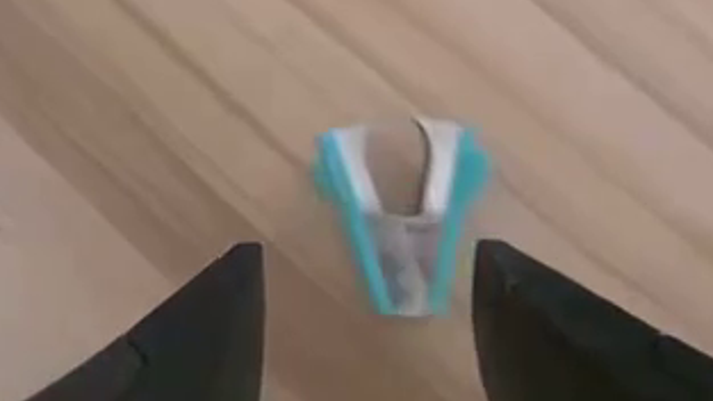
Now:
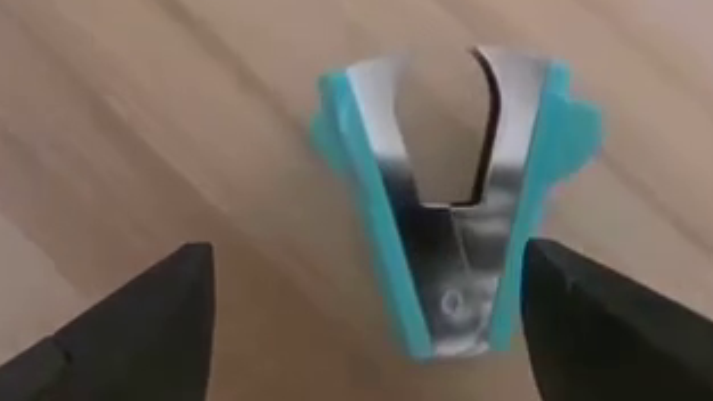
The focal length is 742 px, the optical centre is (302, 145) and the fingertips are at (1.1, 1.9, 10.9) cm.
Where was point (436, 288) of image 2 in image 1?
[394, 270]
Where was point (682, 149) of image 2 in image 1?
[558, 178]
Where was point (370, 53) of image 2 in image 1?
[347, 121]
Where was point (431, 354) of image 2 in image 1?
[392, 313]
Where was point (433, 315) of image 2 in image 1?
[394, 288]
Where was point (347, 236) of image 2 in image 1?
[333, 236]
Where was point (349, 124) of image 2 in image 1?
[336, 165]
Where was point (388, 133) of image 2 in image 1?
[360, 171]
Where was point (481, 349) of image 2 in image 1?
[426, 312]
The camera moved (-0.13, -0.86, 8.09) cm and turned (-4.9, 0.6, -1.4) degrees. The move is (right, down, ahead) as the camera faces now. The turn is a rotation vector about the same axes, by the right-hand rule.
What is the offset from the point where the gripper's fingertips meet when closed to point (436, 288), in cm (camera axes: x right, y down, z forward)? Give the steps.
In image 1: (394, 270)
Lens distortion: small
Corrected for the turn = (394, 270) rotated by (4.9, -0.6, 1.4) degrees = (383, 207)
Disparity in y = 207 − 288 = -81 px
Pixels from centre = 207 − 145 = 62 px
Depth = (focal length × move down − pixels from centre × move ahead) ÷ disparity = (742 × (-0.86) − 62 × 8.09) ÷ (-81) = (-638.12 − 501.58) ÷ (-81) = -1139.7 ÷ (-81) = 14.1 cm
Right of the camera = (x − centre x) × depth ÷ focal length = (436 − 302) × 14.1 ÷ 742 = 2.5 cm
Down from the camera = (y − centre y) × depth ÷ focal length = (288 − 145) × 14.1 ÷ 742 = 2.7 cm
From the fingertips = (right, down, depth) − fingertips = (2.5, 2.7, 14.1) − (1.1, 1.9, 10.9) = (1.4, 0.8, 3.2) cm
Between the fingers? no
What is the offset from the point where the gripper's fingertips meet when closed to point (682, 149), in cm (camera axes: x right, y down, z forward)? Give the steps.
In image 1: (558, 178)
Lens distortion: small
Corrected for the turn = (558, 178) rotated by (4.9, -0.6, 1.4) degrees = (549, 121)
Disparity in x = 549 − 682 = -133 px
Pixels from centre = 549 − 302 = 247 px
Depth = (focal length × move right − pixels from centre × move ahead) ÷ disparity = (742 × (-0.13) − 247 × 8.09) ÷ (-133) = (-96.46 − 1998.23) ÷ (-133) = -2094.69 ÷ (-133) = 15.7 cm
Right of the camera = (x − centre x) × depth ÷ focal length = (682 − 302) × 15.7 ÷ 742 = 8.0 cm
Down from the camera = (y − centre y) × depth ÷ focal length = (149 − 145) × 15.7 ÷ 742 = 0.1 cm
From the fingertips = (right, down, depth) − fingertips = (8.0, 0.1, 15.7) − (1.1, 1.9, 10.9) = (6.9, -1.8, 4.8) cm
Between the fingers? no
